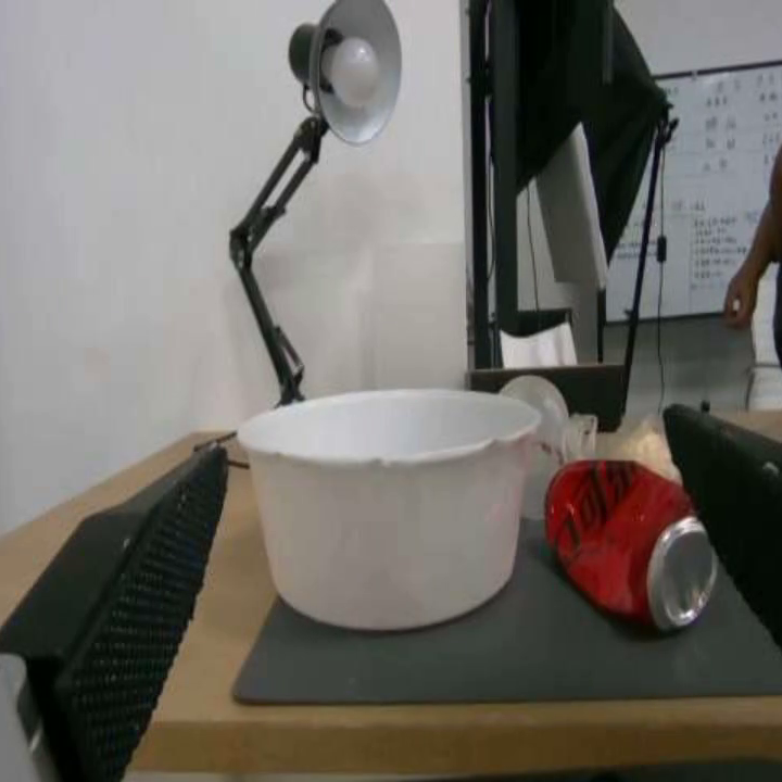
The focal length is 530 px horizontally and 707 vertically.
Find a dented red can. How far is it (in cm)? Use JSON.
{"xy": [627, 535], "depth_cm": 34.5}
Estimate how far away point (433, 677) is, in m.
0.286
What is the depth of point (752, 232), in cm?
252.4
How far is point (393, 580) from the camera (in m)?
0.315
